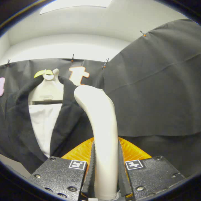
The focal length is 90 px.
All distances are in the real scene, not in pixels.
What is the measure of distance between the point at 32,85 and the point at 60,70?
60.4cm

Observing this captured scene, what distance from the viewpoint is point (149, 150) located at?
0.381 meters

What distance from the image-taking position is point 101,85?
917mm

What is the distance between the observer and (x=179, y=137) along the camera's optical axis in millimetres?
253

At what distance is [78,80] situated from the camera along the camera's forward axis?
0.817 meters

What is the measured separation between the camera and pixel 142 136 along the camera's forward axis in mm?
440

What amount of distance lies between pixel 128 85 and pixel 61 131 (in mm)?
494

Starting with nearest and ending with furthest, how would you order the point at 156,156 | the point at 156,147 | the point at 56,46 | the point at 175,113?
1. the point at 156,156
2. the point at 175,113
3. the point at 156,147
4. the point at 56,46

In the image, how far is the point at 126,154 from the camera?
8.0cm

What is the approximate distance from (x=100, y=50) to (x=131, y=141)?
1184 millimetres

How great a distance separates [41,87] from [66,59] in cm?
71.9

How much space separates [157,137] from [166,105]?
20.2 cm

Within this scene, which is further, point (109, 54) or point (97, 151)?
point (109, 54)

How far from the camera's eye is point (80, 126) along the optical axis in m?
0.234

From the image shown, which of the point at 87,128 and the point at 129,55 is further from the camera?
the point at 129,55

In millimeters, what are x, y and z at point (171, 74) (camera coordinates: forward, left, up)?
(293, -317, 138)

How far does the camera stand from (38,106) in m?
0.228

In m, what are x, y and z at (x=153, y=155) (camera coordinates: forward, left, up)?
(0.349, -0.294, -0.368)

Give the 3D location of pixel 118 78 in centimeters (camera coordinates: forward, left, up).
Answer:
(64.8, -13.7, 19.2)

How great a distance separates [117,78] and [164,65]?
389 millimetres

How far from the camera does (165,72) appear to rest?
321 mm

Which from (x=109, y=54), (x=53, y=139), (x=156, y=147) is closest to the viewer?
(x=53, y=139)

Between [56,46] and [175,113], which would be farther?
[56,46]
